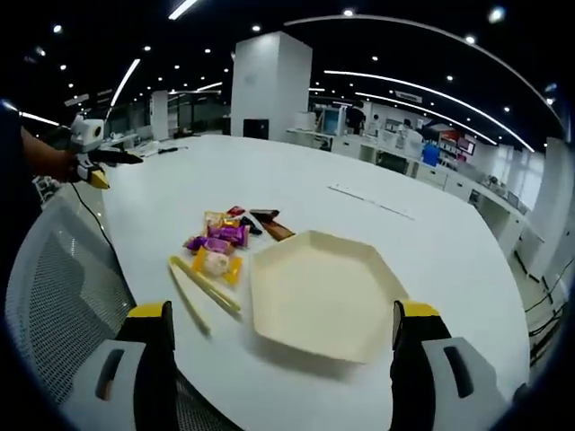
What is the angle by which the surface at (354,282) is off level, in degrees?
0

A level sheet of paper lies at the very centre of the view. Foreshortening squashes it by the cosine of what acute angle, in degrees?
60

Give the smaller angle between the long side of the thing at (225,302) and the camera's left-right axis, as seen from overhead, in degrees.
30

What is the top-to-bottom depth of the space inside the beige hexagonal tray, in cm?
2.4

